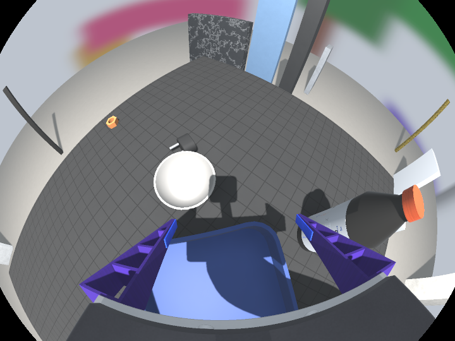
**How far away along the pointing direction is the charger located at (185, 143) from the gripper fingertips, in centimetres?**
14.5cm

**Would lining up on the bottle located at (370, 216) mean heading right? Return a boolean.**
true

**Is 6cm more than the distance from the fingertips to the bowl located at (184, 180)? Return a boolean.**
false

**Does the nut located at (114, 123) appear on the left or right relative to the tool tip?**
left

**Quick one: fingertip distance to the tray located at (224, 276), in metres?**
0.126m

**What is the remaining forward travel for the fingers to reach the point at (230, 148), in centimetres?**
17.6cm

